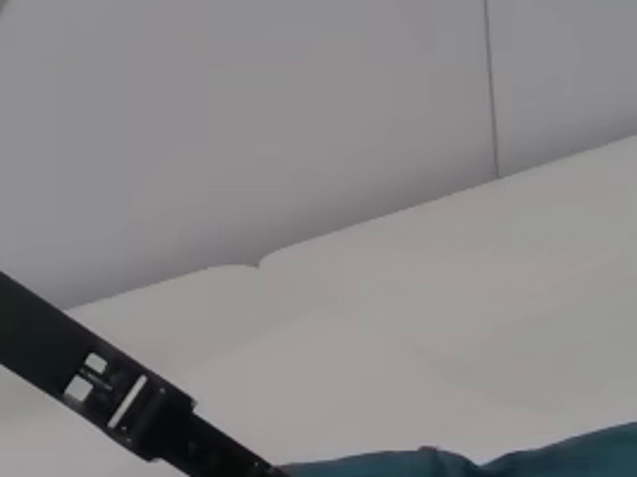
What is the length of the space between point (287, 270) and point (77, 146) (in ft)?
0.475

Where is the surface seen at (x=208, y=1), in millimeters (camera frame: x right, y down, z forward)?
(-65, -141, 876)

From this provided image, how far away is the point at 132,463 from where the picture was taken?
663 mm

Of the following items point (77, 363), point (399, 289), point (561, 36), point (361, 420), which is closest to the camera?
point (77, 363)

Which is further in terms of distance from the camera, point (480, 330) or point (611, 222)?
point (611, 222)

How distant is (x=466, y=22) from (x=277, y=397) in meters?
0.363

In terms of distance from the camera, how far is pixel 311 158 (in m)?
0.942

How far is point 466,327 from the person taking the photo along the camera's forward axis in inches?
30.21

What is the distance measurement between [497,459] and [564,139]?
475mm

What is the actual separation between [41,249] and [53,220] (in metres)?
0.019

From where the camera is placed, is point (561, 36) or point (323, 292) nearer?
point (323, 292)

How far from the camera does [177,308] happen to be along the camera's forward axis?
2.782 ft

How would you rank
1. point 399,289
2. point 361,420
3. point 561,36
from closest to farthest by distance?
point 361,420
point 399,289
point 561,36

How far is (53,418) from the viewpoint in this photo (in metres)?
0.723

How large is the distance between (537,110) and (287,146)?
20.2 centimetres

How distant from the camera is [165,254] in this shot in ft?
2.982

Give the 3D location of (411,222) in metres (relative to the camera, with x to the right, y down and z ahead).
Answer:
(0.061, -0.010, 0.945)

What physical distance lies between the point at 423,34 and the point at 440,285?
20.6cm

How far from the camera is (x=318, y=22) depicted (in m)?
0.918

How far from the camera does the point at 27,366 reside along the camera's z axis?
46.5 cm

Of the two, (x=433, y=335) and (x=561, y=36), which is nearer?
(x=433, y=335)

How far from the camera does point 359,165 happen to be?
0.964m

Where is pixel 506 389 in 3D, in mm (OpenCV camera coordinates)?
(90, 73, 686)
